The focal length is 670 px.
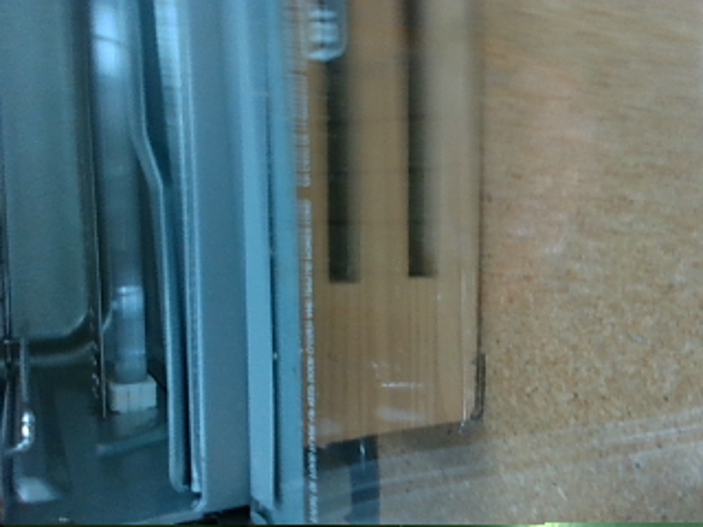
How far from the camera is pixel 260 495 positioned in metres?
0.172

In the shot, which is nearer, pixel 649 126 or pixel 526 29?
pixel 649 126

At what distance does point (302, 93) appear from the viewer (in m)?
0.159

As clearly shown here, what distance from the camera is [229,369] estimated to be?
0.572 ft

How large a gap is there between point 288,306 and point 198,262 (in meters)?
0.028

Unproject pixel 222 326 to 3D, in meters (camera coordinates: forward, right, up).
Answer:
(0.173, -0.036, -0.016)

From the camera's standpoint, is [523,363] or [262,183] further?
[523,363]

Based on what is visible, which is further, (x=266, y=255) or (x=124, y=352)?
(x=124, y=352)

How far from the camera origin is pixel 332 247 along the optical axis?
17.7 centimetres

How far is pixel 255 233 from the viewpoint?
16.8cm

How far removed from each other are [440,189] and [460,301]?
3.3cm

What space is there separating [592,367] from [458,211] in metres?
0.055

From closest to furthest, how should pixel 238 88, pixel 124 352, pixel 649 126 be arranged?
pixel 649 126
pixel 238 88
pixel 124 352

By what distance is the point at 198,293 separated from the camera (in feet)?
0.562

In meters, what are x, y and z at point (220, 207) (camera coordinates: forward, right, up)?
(0.172, -0.036, 0.014)

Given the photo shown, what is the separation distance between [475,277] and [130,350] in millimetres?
155

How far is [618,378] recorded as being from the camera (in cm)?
15.7

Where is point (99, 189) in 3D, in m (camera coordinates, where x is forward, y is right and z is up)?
(0.282, -0.110, 0.030)

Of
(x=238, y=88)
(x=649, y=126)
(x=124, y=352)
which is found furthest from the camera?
(x=124, y=352)

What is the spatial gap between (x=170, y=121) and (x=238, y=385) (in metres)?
0.070

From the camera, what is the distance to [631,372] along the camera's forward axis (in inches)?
6.05

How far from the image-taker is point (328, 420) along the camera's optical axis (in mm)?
183

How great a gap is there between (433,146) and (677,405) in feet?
0.289
